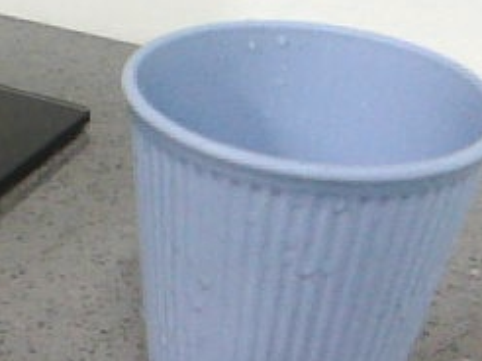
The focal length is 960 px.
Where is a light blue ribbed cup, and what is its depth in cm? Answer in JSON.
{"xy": [245, 210], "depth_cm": 17.8}
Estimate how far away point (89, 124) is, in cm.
43.4
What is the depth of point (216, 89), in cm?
22.5
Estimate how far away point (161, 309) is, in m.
0.214
